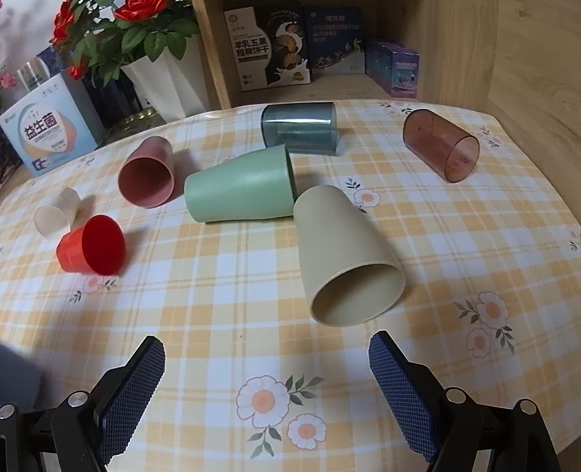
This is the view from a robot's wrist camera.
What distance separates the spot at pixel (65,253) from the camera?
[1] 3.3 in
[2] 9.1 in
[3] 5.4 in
2
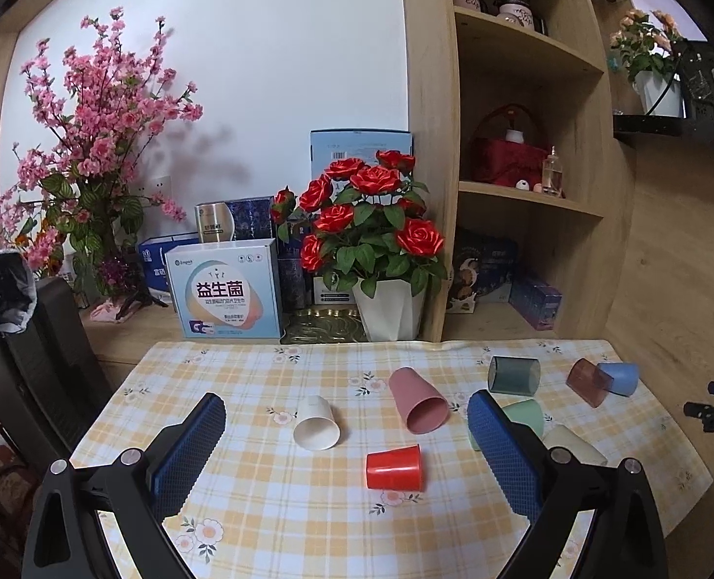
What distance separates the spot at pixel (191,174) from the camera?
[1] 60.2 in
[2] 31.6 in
2
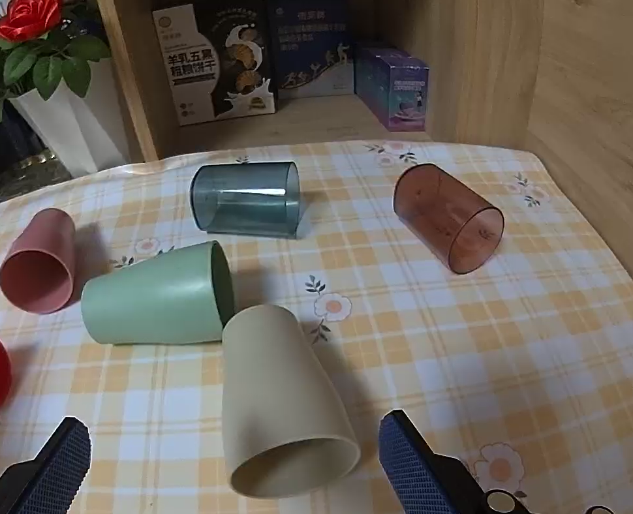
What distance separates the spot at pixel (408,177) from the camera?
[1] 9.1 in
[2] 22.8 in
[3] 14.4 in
3
